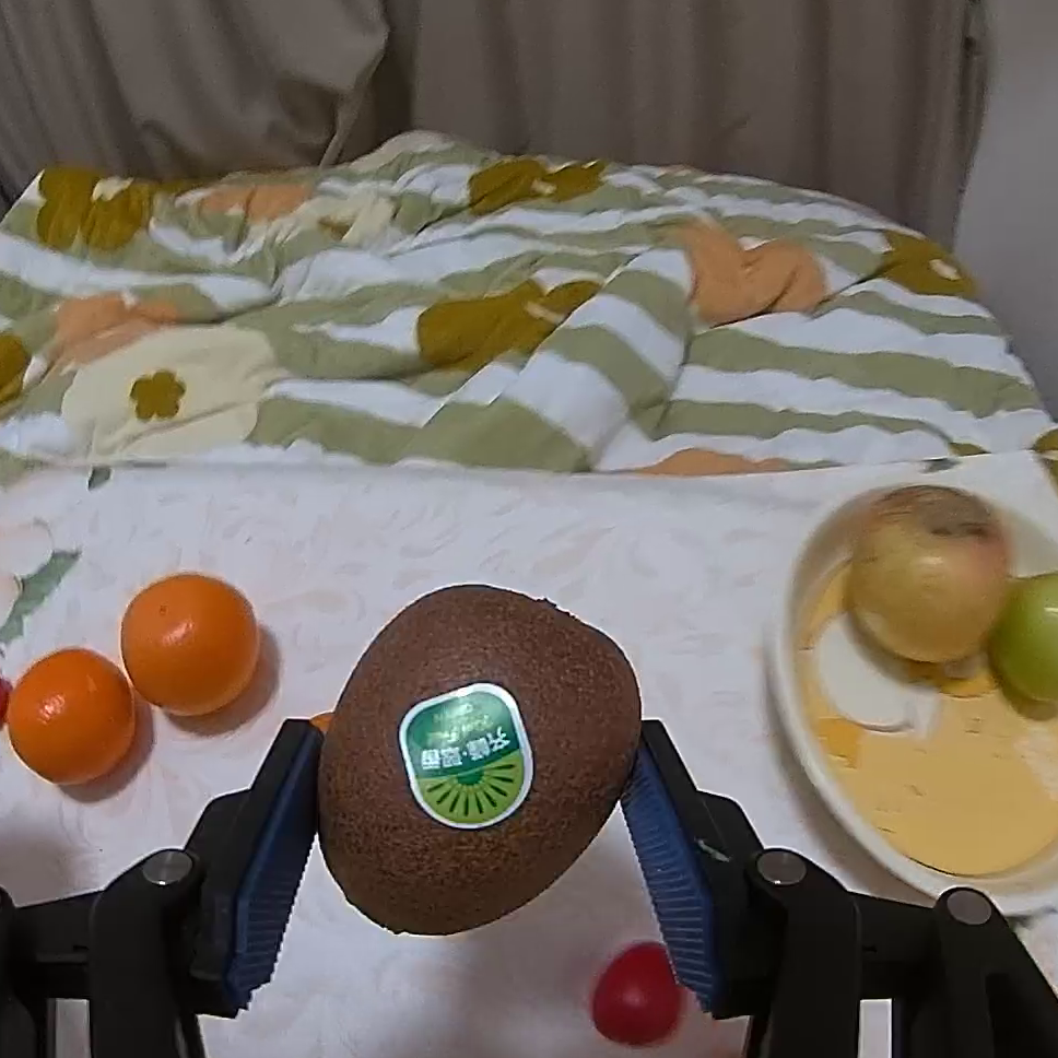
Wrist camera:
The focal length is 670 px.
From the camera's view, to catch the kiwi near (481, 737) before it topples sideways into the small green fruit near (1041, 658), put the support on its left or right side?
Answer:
right
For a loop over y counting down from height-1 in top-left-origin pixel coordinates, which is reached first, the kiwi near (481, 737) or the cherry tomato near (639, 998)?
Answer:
the cherry tomato
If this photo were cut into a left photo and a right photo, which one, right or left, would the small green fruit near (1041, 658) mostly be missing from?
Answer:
left
